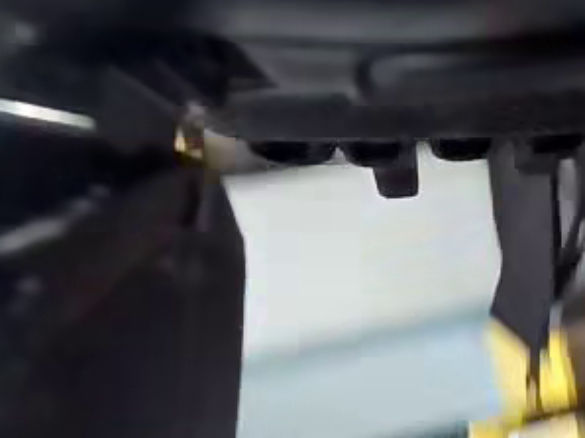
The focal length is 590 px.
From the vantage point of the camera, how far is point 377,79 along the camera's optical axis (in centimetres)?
6.1

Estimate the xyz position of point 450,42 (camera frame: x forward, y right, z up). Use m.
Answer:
(0.054, 0.014, 0.016)

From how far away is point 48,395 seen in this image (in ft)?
0.149

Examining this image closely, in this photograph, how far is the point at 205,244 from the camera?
6.2 centimetres

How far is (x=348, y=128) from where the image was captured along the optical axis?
0.076 meters

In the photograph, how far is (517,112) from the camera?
67 mm

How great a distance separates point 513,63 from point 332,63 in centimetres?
1.7

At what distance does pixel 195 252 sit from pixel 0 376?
0.022 m

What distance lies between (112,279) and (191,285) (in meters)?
0.010

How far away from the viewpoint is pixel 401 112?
69 mm

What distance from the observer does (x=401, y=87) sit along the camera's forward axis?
0.201 ft

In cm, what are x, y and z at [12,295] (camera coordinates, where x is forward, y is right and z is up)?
(4.4, -1.9, -0.6)

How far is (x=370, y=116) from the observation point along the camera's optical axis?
0.071 meters

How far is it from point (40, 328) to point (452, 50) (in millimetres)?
42

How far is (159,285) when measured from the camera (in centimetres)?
5.6

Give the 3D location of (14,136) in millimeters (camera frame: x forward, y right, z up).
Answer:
(53, -22, 6)

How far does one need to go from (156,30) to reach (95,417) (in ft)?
0.108
